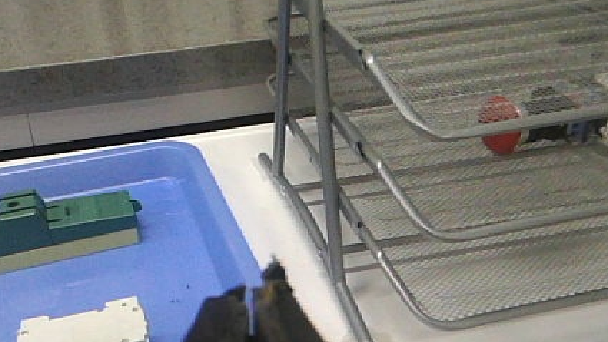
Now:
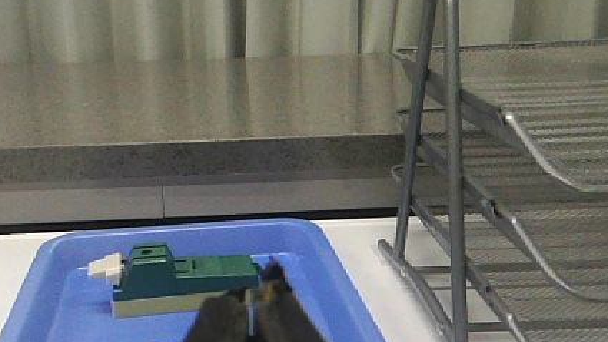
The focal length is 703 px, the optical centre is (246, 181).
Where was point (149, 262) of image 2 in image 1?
[17, 216]
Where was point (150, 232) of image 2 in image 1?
[17, 171]
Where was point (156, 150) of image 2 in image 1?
[14, 78]
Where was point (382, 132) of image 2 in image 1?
[256, 38]
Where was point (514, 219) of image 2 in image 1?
[379, 163]
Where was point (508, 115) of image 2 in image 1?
[369, 58]
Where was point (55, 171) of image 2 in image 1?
out of view
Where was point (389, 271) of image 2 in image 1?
[270, 188]
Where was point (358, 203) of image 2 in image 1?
[237, 112]
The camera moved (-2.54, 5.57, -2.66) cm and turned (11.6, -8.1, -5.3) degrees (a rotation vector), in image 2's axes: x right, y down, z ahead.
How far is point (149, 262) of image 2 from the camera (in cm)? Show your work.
In image 1: (17, 216)
Lens distortion: small
With the camera's turn undone = (17, 216) rotated by (-11.6, 8.1, 5.3) degrees = (109, 341)
Parallax in y = 341 − 262 = 79 px
Pixels from centre = 341 − 181 = 160 px
Depth = (focal length × move down − pixels from centre × move ahead) ÷ parallax = (703 × 5.57 − 160 × (-2.66)) ÷ 79 = (3915.71 − (-425.6)) ÷ 79 = 4341.31 ÷ 79 = 55.0 cm
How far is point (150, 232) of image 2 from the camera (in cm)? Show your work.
In image 1: (17, 171)
Lens distortion: small
With the camera's turn undone = (17, 171) rotated by (-11.6, 8.1, 5.3) degrees = (116, 296)
Parallax in y = 296 − 232 = 64 px
Pixels from centre = 296 − 181 = 115 px
Depth = (focal length × move down − pixels from centre × move ahead) ÷ parallax = (703 × 5.57 − 115 × (-2.66)) ÷ 64 = (3915.71 − (-305.9)) ÷ 64 = 4221.61 ÷ 64 = 66.0 cm
